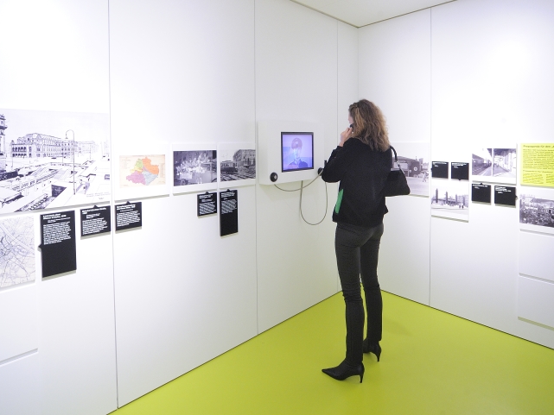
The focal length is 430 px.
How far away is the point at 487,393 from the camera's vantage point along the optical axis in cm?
292

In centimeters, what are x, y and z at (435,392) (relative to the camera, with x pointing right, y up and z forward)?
(110, -129, 296)

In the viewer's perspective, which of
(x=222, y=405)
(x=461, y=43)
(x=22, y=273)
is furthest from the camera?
(x=461, y=43)

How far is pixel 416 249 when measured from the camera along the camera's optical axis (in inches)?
179

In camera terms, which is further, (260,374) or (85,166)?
(260,374)

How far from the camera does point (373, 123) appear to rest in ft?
9.91

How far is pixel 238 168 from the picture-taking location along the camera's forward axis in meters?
3.57

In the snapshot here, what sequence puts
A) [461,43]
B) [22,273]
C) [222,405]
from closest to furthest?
[22,273], [222,405], [461,43]

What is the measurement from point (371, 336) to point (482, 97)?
93.3 inches

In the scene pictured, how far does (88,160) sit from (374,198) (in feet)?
6.05

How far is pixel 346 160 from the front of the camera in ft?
9.95

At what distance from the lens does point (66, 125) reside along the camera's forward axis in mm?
2509

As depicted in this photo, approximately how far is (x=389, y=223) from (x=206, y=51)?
271 cm

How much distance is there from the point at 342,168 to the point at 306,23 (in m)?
1.90

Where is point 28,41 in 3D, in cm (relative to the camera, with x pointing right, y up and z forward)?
(-130, 87, 234)

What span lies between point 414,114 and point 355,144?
68.0 inches

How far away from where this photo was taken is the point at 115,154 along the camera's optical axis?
2751mm

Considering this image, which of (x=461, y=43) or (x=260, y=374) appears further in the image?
(x=461, y=43)

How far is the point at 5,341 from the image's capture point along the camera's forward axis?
2.33 meters

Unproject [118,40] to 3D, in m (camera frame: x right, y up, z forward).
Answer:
(-0.97, 1.03, 2.72)

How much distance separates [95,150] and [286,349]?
2.16 meters

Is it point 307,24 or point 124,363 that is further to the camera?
point 307,24

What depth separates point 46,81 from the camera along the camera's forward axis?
2426mm
